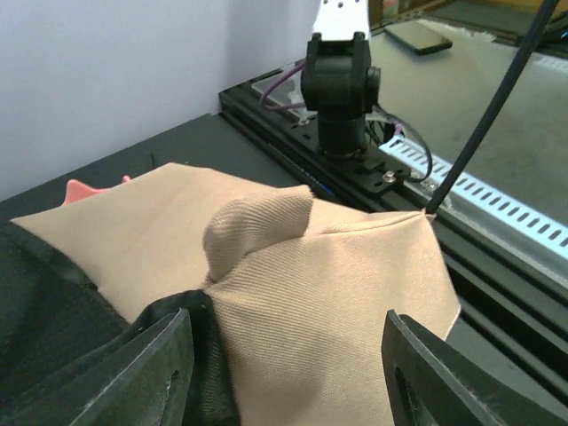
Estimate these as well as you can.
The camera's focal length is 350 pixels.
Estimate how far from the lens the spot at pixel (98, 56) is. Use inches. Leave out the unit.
20.7
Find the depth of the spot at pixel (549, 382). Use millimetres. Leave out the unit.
265
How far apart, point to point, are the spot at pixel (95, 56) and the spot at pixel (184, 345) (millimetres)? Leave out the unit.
573
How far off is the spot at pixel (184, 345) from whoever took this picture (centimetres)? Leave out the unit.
9.4
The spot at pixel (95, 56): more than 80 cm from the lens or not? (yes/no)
No
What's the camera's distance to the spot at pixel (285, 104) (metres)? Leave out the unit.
0.608
